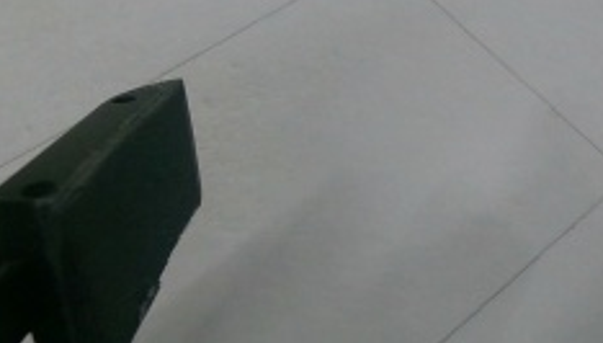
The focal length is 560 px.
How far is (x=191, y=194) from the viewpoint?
0.289 ft

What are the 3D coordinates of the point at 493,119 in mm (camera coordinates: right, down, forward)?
(47, -13, 131)

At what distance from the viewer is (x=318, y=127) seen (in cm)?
13.6

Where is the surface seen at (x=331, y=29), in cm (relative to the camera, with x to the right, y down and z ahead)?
(0.8, -3.8, 14.9)

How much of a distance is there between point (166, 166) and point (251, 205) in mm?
51

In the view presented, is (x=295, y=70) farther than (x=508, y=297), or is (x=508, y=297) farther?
(x=295, y=70)

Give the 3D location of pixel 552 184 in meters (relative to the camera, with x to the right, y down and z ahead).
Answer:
(0.058, 0.003, 0.122)

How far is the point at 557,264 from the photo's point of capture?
114 mm

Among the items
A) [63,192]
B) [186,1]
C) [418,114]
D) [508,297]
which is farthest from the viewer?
[186,1]

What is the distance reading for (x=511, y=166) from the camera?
0.125m

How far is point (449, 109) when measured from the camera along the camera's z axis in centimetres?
13.4

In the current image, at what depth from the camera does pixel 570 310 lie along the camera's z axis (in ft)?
0.357

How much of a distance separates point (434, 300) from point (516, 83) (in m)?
0.060

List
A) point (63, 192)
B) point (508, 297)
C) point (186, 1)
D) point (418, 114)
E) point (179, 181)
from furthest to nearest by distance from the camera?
point (186, 1), point (418, 114), point (508, 297), point (179, 181), point (63, 192)

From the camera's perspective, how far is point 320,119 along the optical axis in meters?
0.137

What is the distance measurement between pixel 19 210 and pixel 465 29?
0.388ft

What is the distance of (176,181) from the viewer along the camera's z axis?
83 millimetres

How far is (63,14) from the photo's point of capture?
162 millimetres

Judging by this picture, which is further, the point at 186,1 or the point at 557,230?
the point at 186,1

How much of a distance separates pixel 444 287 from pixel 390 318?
1.3cm

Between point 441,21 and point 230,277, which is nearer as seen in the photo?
point 230,277

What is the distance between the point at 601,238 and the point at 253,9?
4.18 inches

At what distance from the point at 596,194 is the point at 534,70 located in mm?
36
